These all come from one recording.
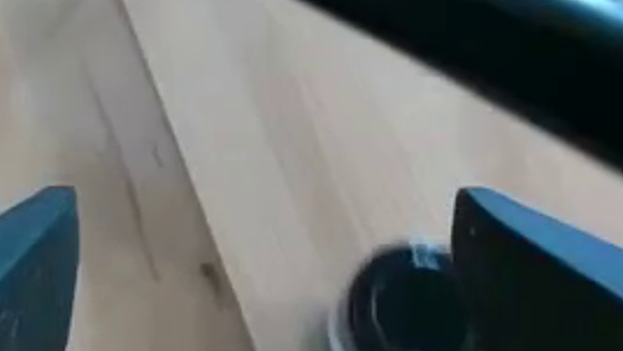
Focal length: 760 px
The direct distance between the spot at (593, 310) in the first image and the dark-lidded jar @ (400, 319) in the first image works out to 15.7 centimetres.
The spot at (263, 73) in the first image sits 37.3 centimetres from the camera.
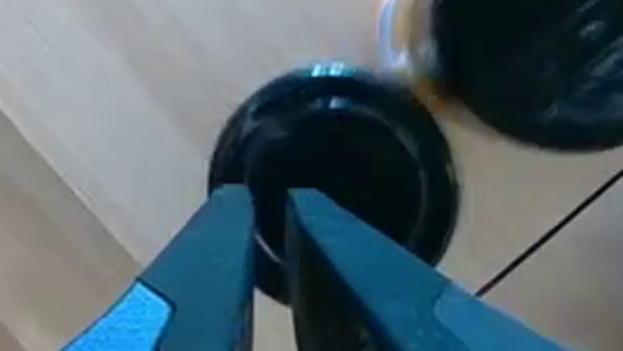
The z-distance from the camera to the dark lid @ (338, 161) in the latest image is 12.8 centimetres.
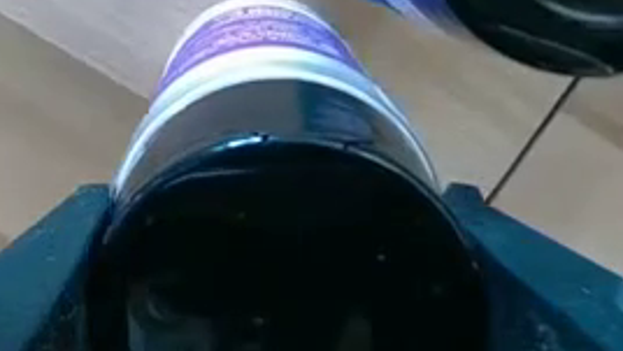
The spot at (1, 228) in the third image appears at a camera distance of 23.8 centimetres.
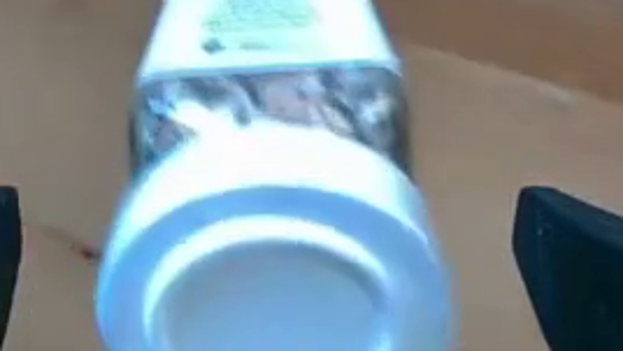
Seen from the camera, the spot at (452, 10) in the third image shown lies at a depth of 8.3 centimetres.
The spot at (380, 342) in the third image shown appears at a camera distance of 8.6 centimetres.
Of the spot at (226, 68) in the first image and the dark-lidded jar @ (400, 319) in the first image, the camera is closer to the dark-lidded jar @ (400, 319) in the first image.
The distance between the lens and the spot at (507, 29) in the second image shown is 12.3 centimetres.
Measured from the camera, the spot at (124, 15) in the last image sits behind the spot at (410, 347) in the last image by 8.5 centimetres.
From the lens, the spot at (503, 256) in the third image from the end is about 26.4 centimetres away.
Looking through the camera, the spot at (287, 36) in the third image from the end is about 23.1 centimetres away.
